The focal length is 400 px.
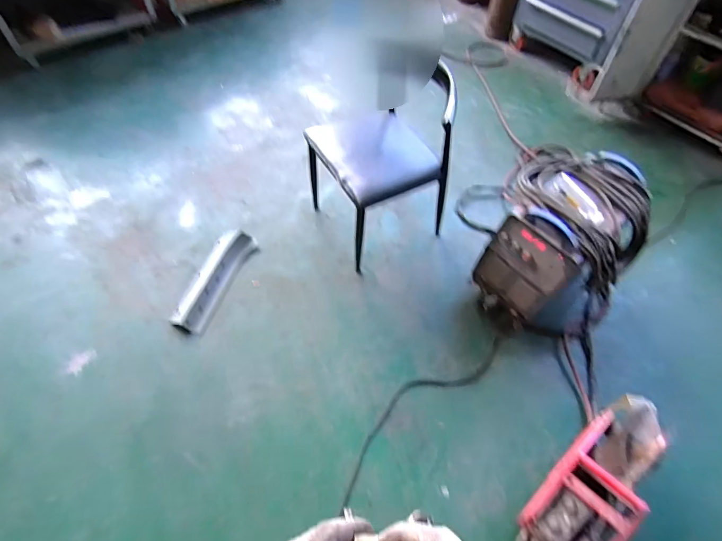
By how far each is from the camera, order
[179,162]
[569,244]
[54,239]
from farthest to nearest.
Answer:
[179,162]
[54,239]
[569,244]

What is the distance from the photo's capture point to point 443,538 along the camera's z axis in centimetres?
42.3

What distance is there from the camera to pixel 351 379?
4.913 feet

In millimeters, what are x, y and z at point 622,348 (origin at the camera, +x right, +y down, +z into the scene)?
(1068, 317, 1649)

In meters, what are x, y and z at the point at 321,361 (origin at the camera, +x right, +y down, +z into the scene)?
(-0.148, 0.341, 1.515)

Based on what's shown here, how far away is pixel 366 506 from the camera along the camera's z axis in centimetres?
129.9

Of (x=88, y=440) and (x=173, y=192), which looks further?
(x=173, y=192)

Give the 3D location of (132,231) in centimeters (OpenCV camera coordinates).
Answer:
(-107.2, -18.5, 189.4)

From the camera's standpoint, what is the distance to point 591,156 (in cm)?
158.4

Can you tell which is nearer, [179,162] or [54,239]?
[54,239]

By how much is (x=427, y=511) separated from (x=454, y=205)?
1341mm

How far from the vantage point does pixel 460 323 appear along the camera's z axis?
165.3 centimetres

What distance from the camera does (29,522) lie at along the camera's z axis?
4.146 ft

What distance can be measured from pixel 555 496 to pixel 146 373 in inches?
56.16

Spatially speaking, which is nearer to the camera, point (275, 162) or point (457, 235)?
point (457, 235)

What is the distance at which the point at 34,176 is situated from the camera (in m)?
2.088

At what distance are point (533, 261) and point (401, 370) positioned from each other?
626mm

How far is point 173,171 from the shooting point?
6.938ft

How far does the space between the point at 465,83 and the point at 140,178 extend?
1.948 meters

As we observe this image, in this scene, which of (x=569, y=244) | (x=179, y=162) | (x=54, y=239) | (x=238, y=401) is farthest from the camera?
(x=179, y=162)

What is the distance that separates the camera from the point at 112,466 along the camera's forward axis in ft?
4.337

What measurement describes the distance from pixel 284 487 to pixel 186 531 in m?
0.316

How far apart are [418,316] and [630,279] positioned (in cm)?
112.7
